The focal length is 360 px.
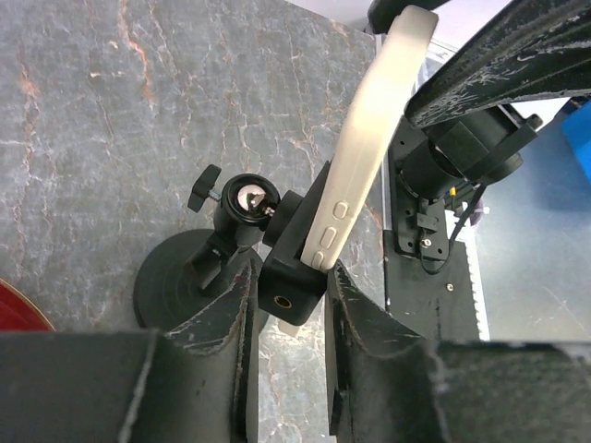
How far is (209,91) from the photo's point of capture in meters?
0.397

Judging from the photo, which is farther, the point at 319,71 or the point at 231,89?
the point at 319,71

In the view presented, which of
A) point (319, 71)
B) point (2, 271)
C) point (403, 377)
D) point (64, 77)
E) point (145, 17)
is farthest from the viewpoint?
point (319, 71)

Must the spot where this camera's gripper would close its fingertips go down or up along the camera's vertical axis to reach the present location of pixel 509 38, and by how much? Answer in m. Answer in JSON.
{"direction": "up", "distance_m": 0.065}

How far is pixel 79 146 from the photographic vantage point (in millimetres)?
321

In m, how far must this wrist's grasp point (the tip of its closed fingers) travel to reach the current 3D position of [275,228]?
0.019

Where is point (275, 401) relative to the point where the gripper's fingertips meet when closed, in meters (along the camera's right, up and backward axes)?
(-0.019, -0.127, -0.144)

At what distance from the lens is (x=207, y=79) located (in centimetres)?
40.2

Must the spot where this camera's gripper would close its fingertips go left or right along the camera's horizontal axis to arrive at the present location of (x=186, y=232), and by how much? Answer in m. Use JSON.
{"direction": "left", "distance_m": 0.098}

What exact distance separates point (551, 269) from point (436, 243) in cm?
19.5

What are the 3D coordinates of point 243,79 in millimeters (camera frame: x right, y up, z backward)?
(-67, 167, -421)

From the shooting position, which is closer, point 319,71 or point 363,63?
point 319,71

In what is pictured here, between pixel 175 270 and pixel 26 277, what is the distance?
0.107 metres

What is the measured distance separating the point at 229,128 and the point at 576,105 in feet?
2.063

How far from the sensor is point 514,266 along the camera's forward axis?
17.87 inches

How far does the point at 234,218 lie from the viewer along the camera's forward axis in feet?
0.511

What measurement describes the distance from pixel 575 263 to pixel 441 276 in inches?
9.71

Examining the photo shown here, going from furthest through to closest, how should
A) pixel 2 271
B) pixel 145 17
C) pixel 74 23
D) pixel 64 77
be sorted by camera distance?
1. pixel 145 17
2. pixel 74 23
3. pixel 64 77
4. pixel 2 271

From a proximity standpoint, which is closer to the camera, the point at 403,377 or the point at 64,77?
the point at 403,377

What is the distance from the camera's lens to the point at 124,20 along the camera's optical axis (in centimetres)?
39.5

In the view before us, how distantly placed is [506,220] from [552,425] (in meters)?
0.522

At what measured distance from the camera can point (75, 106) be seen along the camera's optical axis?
1.096ft

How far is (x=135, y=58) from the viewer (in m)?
0.380

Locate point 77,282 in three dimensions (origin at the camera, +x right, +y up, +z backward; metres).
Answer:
(-0.173, -0.046, -0.277)

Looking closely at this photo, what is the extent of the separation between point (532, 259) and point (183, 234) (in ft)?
1.433

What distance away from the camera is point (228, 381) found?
63 mm

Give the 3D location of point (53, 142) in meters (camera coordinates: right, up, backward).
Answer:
(-0.217, 0.070, -0.313)
